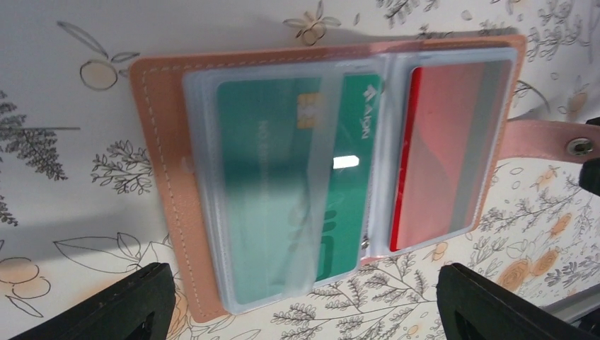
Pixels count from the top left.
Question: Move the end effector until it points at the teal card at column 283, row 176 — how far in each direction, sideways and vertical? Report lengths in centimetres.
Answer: Left by 0.8 centimetres, up by 2.6 centimetres.

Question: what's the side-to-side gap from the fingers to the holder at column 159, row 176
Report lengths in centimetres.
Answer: Left by 4.6 centimetres.

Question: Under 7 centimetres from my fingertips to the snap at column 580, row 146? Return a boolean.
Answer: False

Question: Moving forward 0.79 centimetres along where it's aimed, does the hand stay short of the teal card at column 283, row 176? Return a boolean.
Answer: True

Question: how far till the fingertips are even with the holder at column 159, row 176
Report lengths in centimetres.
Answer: 1.3 centimetres.

